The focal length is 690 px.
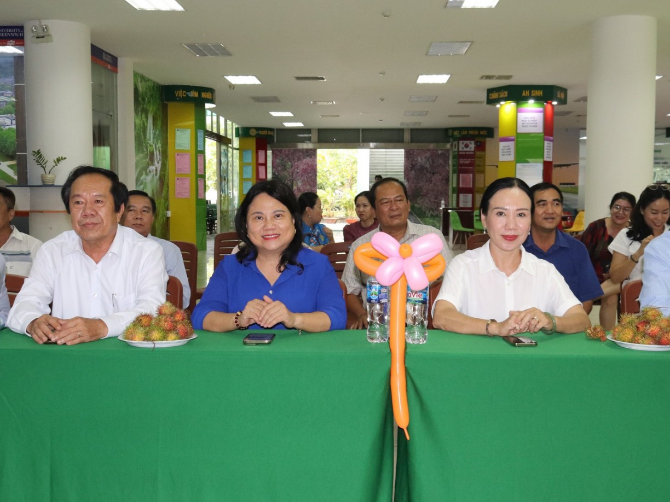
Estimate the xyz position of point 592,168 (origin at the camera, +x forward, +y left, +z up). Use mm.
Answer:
(8802, -3266, 1041)

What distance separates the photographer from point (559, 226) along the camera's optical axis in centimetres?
398

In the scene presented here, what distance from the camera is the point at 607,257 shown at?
557 centimetres

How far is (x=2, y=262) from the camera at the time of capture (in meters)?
3.03

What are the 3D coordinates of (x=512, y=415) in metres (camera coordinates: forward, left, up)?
(1.94, -0.50, -0.47)

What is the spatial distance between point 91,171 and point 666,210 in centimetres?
398

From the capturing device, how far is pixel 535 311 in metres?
2.28

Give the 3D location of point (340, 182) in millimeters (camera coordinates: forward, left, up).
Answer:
(26065, -217, 2572)

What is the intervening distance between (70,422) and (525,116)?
43.0 ft

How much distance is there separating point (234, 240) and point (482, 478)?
4.74m

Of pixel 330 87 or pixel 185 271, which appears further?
pixel 330 87

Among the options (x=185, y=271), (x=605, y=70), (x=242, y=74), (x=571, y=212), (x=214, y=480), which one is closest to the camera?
(x=214, y=480)

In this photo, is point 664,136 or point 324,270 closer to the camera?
point 324,270

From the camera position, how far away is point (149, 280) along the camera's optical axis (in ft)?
9.12

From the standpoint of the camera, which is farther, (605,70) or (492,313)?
(605,70)

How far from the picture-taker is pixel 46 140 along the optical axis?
8.87m

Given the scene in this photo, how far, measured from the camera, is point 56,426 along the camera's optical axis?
6.65ft

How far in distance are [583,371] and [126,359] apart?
1311 mm

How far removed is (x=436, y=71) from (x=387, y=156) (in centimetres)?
1274

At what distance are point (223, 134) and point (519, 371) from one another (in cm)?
1913

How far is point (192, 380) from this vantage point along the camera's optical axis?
2.00m

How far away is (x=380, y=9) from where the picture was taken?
821 cm

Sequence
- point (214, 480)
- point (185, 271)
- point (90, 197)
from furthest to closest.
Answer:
point (185, 271) → point (90, 197) → point (214, 480)
